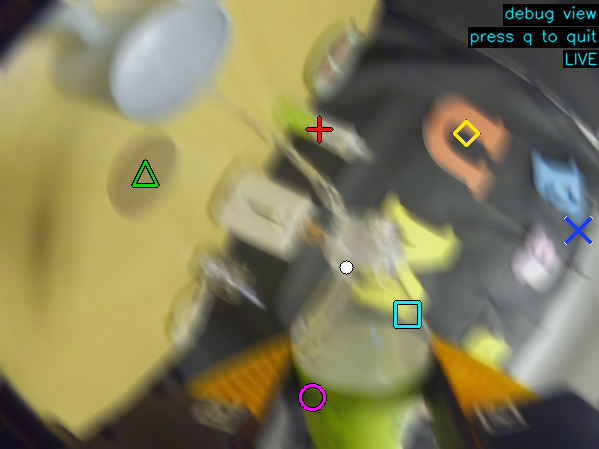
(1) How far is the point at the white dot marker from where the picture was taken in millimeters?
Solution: The camera is separated from the point at the white dot marker by 105 mm.
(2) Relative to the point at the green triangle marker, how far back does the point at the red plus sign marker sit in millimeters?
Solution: Behind the point at the green triangle marker, at a greater camera distance, sits the point at the red plus sign marker, by 190 mm.
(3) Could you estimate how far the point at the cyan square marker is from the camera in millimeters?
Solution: From the lens, the point at the cyan square marker is about 100 mm away.
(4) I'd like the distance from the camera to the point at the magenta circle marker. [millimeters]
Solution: Measured from the camera, the point at the magenta circle marker is 100 mm away.
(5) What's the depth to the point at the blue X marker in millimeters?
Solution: Seen from the camera, the point at the blue X marker lies at a depth of 763 mm.
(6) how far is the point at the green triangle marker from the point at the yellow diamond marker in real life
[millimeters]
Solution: The vector from the point at the yellow diamond marker to the point at the green triangle marker has a length of 887 mm.
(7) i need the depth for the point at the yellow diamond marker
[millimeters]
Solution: From the look of it, the point at the yellow diamond marker is 736 mm from the camera.
